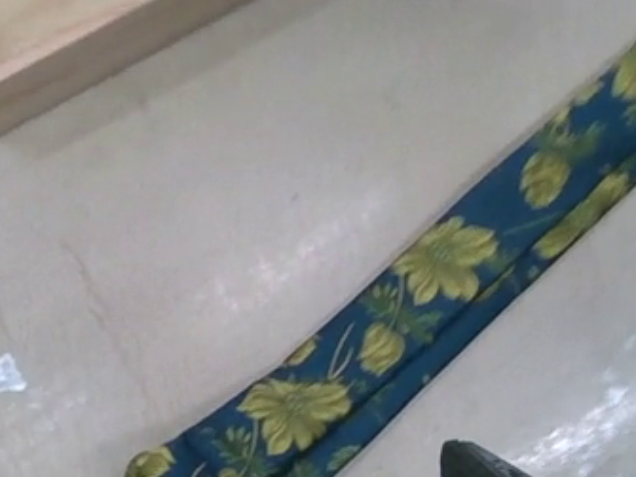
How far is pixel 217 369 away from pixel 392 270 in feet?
0.286

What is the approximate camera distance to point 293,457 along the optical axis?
338 mm

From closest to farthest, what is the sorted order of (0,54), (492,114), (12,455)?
(12,455) < (0,54) < (492,114)

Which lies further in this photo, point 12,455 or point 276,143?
point 276,143

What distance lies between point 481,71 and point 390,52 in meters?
0.042

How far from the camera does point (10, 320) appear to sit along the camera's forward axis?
34.4 cm

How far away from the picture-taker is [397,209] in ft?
1.228

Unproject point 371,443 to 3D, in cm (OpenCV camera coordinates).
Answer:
(2.3, 9.0, 35.7)

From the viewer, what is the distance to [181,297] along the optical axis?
355 mm

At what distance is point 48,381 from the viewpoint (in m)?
0.342

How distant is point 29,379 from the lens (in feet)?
1.120

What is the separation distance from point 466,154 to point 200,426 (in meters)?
0.170

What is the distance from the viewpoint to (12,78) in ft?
1.024

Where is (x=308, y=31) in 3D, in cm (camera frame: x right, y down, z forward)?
(-0.6, -9.3, 38.1)

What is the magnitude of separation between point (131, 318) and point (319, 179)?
0.340ft

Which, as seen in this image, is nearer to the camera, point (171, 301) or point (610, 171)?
point (171, 301)

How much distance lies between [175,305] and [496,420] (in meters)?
0.151

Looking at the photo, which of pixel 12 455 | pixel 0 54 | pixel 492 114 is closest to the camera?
pixel 12 455

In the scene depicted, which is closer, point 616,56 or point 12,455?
point 12,455

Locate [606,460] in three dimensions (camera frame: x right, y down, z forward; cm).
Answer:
(12.7, 9.9, 37.0)

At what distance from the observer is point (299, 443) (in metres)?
0.333

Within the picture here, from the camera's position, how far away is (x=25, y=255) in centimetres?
34.9

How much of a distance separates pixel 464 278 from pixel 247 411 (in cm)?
10.8
